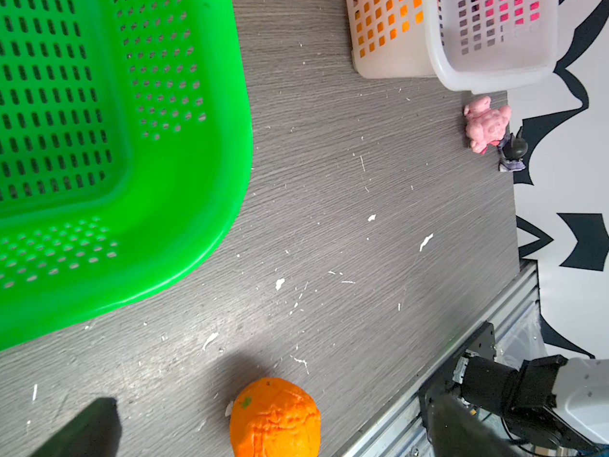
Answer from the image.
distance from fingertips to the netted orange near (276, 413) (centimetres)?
15.0
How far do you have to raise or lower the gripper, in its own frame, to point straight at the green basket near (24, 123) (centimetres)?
up: 5.8
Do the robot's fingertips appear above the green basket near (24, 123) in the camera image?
no
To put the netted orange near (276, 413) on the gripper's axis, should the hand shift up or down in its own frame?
down
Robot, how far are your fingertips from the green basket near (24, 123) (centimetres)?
19.4
